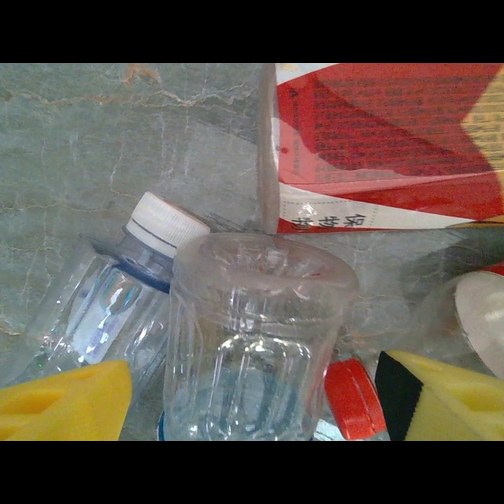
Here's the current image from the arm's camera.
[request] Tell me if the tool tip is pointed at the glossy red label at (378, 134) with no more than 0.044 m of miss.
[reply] No.
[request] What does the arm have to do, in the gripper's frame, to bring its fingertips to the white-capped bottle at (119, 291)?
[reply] Left 0.050 m; up 0.008 m; forward 0.028 m.
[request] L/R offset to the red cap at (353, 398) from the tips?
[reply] Right 0.042 m.
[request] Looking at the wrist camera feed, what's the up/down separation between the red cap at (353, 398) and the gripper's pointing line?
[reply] Down 0.038 m.
